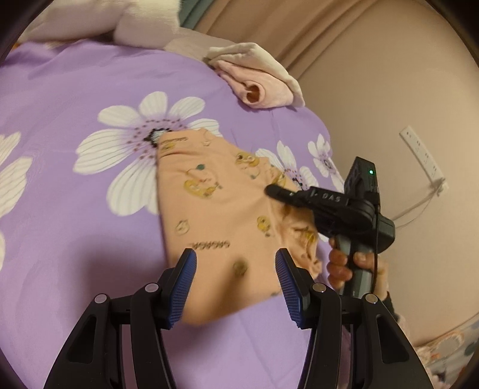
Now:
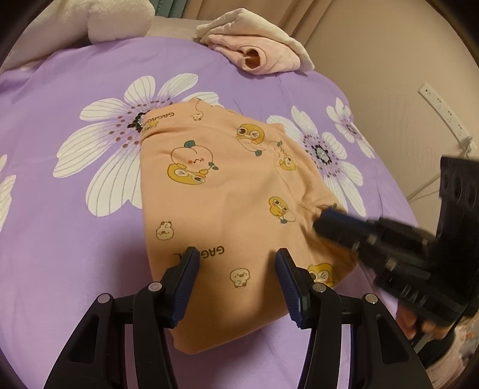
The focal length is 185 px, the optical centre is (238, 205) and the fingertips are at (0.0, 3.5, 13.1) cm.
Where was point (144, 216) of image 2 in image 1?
[162, 220]
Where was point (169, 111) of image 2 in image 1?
[183, 136]
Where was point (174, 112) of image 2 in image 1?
[187, 137]
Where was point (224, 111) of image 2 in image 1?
[225, 142]
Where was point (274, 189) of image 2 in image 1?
[263, 209]
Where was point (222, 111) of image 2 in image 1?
[224, 142]
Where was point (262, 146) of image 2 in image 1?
[255, 172]
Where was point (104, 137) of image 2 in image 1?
[123, 145]
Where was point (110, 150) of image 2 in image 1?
[129, 159]
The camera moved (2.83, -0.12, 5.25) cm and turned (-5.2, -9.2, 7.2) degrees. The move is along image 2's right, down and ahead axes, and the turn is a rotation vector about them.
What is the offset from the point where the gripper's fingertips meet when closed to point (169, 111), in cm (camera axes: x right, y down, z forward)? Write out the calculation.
In image 1: (183, 136)
Lens distortion: too large to triangulate
Estimated depth: about 17.5 cm
Right of the camera: about -7.6 cm
Down from the camera: about -10.3 cm
From the fingertips = (right, down, depth) - fingertips = (-7.6, -10.3, 17.5) - (0.0, 3.5, 13.1) = (-7.6, -13.8, 4.4) cm
If I closed now, would that point be between the fingertips? no
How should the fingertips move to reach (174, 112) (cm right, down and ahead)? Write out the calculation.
In image 1: (187, 137)
Lens distortion: too large to triangulate
Estimated depth: about 17.6 cm
Right of the camera: about -7.1 cm
Down from the camera: about -10.2 cm
From the fingertips = (right, down, depth) - fingertips = (-7.1, -10.2, 17.6) - (0.0, 3.5, 13.1) = (-7.1, -13.7, 4.5) cm
If I closed now, would that point be between the fingertips? no
